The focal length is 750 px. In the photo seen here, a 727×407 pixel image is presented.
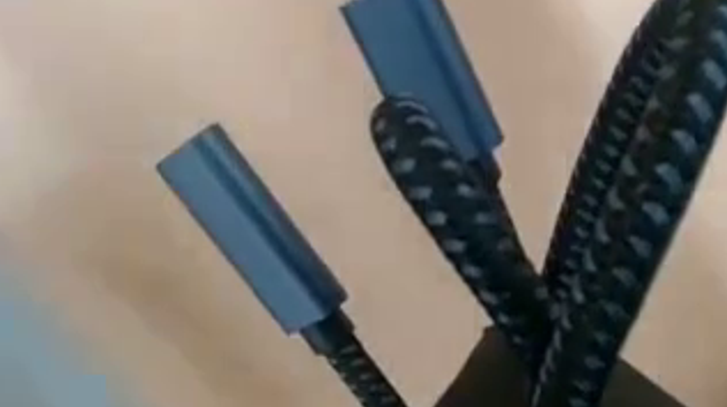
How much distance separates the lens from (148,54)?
8.34 inches

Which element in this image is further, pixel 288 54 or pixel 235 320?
pixel 235 320

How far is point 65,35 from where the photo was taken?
8.37 inches

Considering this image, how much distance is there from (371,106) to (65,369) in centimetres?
13.5

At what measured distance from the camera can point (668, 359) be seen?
0.231 m

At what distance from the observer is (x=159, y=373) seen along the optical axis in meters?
0.253

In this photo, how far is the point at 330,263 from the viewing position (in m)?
0.231

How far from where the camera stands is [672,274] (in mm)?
219

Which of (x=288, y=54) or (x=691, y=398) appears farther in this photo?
(x=691, y=398)

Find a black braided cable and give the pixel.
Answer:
(647,169)

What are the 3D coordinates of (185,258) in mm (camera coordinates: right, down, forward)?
(-53, 17, 235)

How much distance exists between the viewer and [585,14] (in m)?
0.194

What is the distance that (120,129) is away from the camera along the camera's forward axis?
221 mm

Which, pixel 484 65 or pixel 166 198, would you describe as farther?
pixel 166 198

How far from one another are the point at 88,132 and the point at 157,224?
32 millimetres

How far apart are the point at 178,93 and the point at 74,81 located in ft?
0.092

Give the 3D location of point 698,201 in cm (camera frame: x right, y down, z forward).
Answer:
(9.9, -0.1, 20.9)

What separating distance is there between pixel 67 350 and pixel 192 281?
5.0 centimetres
